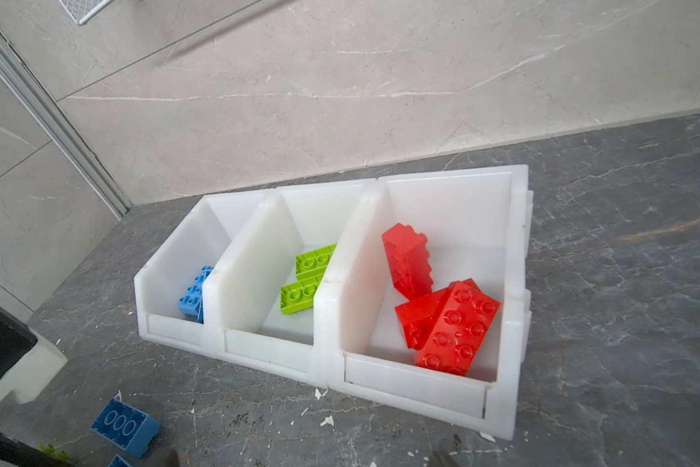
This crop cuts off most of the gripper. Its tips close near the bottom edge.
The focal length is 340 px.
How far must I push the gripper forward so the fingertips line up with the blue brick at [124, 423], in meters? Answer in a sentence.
Along the tool axis, the blue brick at [124, 423] sits beyond the tool tip by 0.163 m.

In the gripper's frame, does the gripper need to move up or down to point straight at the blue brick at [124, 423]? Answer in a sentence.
To aim directly at the blue brick at [124, 423], the end effector must shift, in its own frame, down.

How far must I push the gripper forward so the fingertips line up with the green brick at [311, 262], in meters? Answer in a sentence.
Along the tool axis, the green brick at [311, 262] sits beyond the tool tip by 0.278 m.

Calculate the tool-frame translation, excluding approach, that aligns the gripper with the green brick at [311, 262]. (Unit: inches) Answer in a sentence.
Aligning the claw with the green brick at [311, 262] in the gripper frame takes 0.5 in right and 2.9 in down.

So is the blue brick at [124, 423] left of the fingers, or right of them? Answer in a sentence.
With the gripper as reference, the blue brick at [124, 423] sits to the left.

